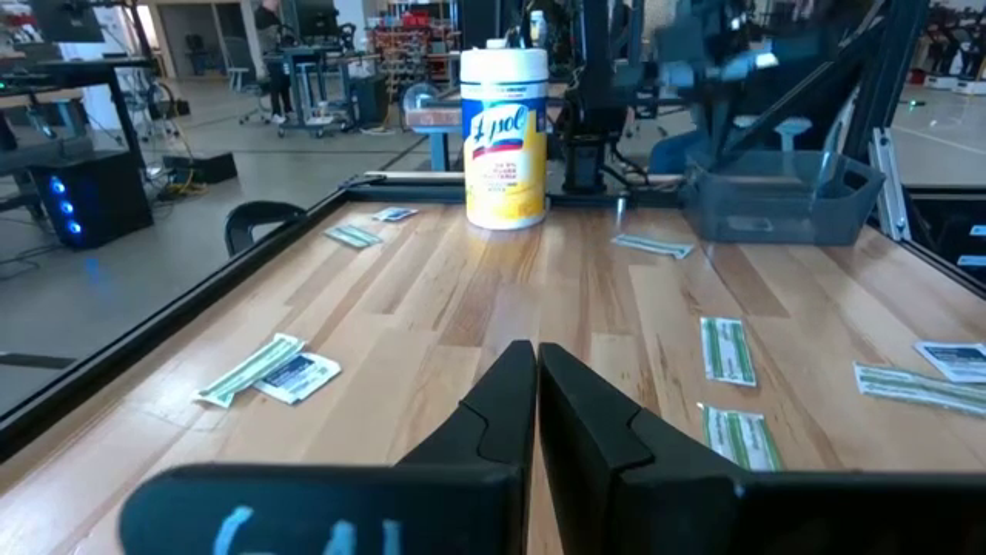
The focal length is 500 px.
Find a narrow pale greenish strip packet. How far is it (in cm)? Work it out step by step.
Position in the image: (737, 433)
Edge pixels: (705, 434), (775, 445)
Size in pixels = √((775 - 705)² + (445 - 434)²) = 71 px
Physical size ≈ 4.1 cm
Depth = focal length · physical size / size in pixels = 500 · 4.1 / 71 = 28.9 cm
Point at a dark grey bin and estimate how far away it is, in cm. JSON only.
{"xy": [781, 198], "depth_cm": 55.3}
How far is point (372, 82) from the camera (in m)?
4.56
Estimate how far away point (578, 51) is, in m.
0.64
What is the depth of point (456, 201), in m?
0.75
